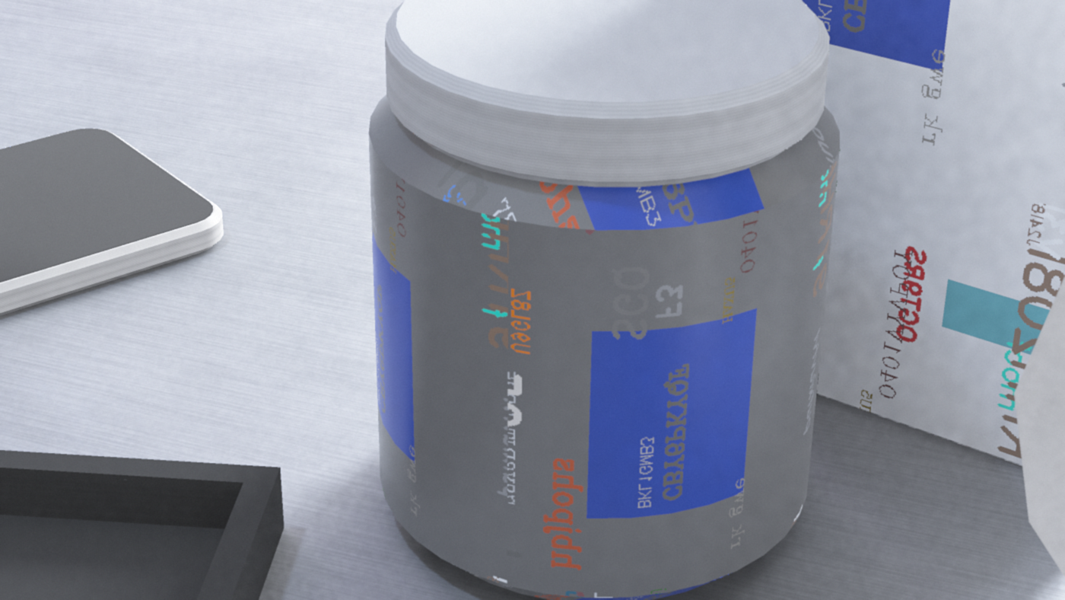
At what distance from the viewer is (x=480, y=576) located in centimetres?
35.1

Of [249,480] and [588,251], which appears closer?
[588,251]

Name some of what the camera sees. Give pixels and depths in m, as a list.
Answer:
- jar (600, 285): 0.315 m

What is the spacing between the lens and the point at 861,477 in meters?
0.391

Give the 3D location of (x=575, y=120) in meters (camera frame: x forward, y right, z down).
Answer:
(0.305, 0.007, -0.028)

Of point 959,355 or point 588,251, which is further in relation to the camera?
point 959,355

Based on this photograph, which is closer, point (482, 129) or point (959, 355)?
point (482, 129)

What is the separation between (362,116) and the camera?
0.548 metres

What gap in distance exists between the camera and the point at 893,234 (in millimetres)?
390

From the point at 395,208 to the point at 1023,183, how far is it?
4.86 inches

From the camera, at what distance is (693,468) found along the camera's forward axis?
1.102 feet

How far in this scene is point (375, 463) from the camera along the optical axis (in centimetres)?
39.4

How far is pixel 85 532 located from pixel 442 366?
83 millimetres

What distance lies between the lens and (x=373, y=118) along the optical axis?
0.346 m

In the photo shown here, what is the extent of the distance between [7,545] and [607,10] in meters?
0.150

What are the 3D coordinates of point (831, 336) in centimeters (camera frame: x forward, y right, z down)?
(40.9, 6.3, 0.8)

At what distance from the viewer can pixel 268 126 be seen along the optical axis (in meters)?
0.541

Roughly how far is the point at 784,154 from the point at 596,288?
0.133 ft
